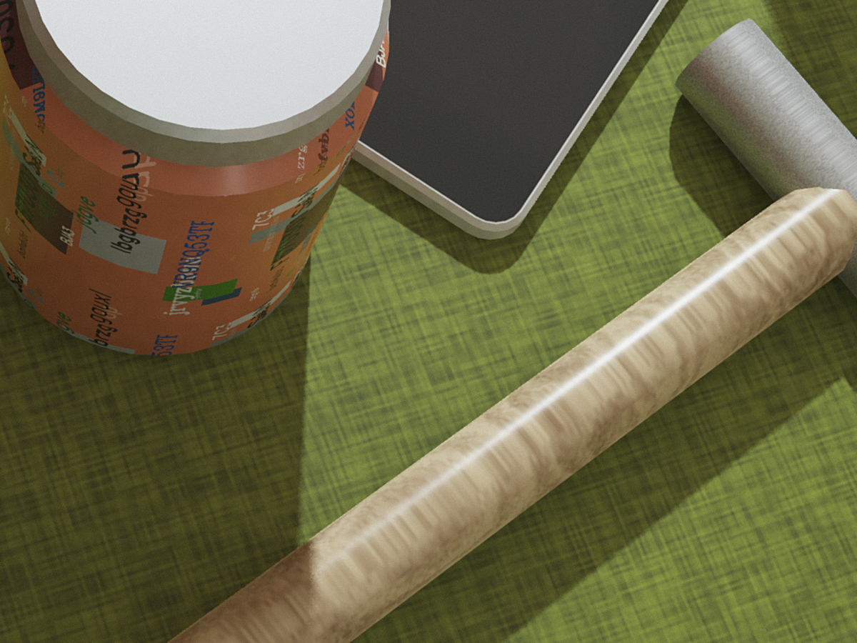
**How far into the scene is the surface at column 47, row 271, counting from the camera, in metres? Leave out the unit.**
0.530

**Give me the range from the camera to the surface at column 480, row 389. (in metres) Leave out the unit.**
0.578

**What depth would a depth sensor at the camera report for the surface at column 507, row 406, in metres? Leave out the unit.**
0.555

**how far apart the surface at column 767, row 217 and the surface at column 638, row 416
(in metres) Leave out the unit.**
0.067

**Looking at this photo, is the surface at column 58, row 27 farther from the camera than the surface at column 638, row 416?**
no

